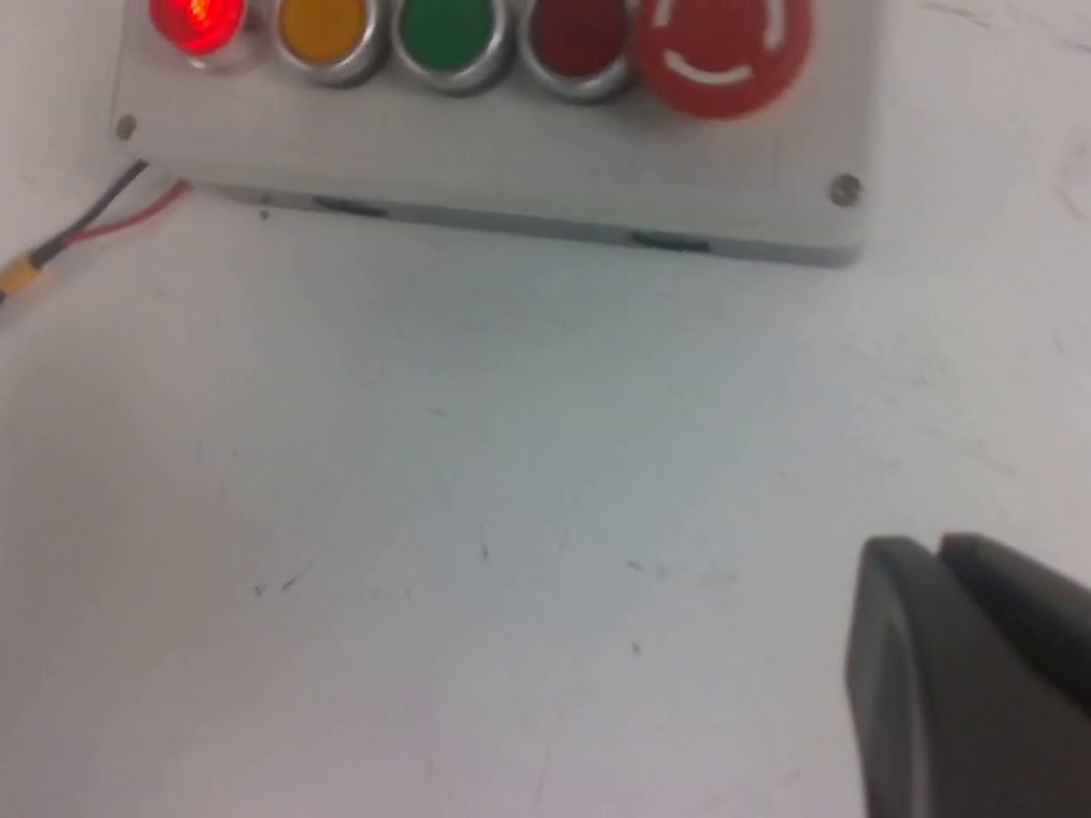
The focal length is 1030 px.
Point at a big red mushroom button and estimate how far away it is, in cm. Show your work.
Pixel: (718, 58)
Opposite edges: (638, 59), (805, 59)
Apparent span = 805 - 638 = 167 px
Actual span ≈ 3.7 cm
Distance from the camera = focal length · actual span / apparent span = 1030 · 3.7 / 167 = 22.8 cm
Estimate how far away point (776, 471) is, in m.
0.308
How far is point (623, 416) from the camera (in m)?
0.320
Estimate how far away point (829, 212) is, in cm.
24.5
